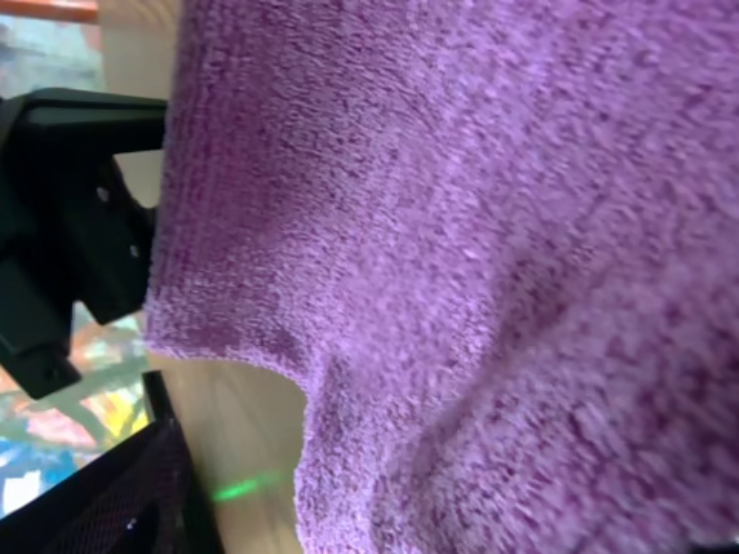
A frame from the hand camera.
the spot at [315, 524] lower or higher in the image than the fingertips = lower
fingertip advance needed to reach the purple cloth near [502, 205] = 2.0 centimeters
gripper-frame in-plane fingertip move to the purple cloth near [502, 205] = 3.0 centimeters right and 4.4 centimeters up
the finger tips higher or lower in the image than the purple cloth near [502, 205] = lower
